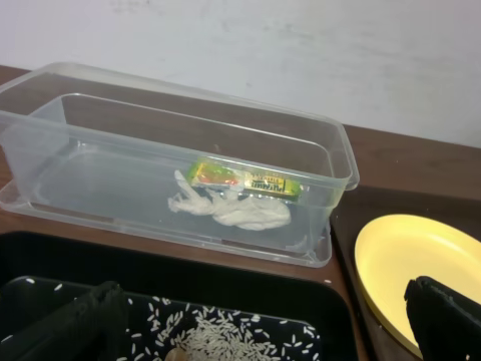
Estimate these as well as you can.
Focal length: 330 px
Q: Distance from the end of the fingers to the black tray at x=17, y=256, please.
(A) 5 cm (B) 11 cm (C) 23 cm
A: (C)
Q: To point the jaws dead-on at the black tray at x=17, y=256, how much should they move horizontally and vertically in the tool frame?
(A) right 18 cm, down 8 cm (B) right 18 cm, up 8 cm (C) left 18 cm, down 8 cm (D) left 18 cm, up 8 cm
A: (C)
